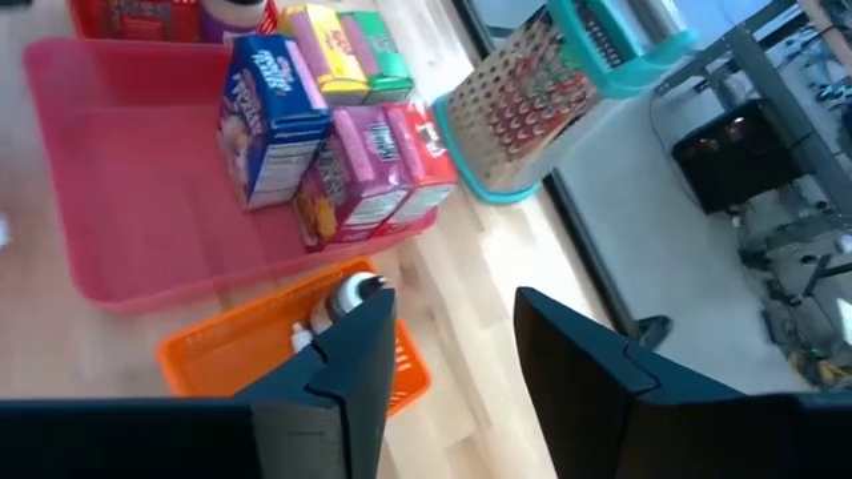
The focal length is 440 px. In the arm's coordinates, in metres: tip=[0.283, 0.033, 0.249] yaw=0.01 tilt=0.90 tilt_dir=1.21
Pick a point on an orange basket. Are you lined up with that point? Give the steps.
Orange basket: at (217, 357)
Going straight down, the gripper lands at: (293, 402)
Offset right in the picture ≈ -0.058 m
Offset up in the picture ≈ 0.029 m
Picture right, in the arm's axes = (cos(yaw), sin(yaw)) = (cos(0.01), sin(0.01)) = (1.000, 0.010)
Picture up, in the arm's axes = (-sin(yaw), cos(yaw)) = (-0.010, 1.000)
Move = offset right * picture right + offset up * picture up = -0.058 * (1.000, 0.010) + 0.029 * (-0.010, 1.000) = (-0.058, 0.028) m
New position = tip + move = (0.283, 0.033) + (-0.058, 0.028) = (0.225, 0.061) m
Distance to move = sqrt((-0.058)^2 + 0.028^2) = 0.064 m
Lined up (within 0.02 m)? 0.064 >= 0.02, so no
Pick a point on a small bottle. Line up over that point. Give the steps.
Small bottle: at (234, 21)
Going straight down, the gripper lands at: (293, 402)
Offset right in the picture ≈ -0.094 m
Offset up in the picture ≈ 0.270 m
Picture right, in the arm's axes = (cos(yaw), sin(yaw)) = (cos(0.01), sin(0.01)) = (1.000, 0.010)
Picture up, in the arm's axes = (-sin(yaw), cos(yaw)) = (-0.010, 1.000)
Move = offset right * picture right + offset up * picture up = -0.094 * (1.000, 0.010) + 0.270 * (-0.010, 1.000) = (-0.097, 0.269) m
New position = tip + move = (0.283, 0.033) + (-0.097, 0.269) = (0.186, 0.302) m
Distance to move = sqrt((-0.097)^2 + 0.269^2) = 0.286 m
Already lined up (within 0.02 m)? 0.286 >= 0.02, so no
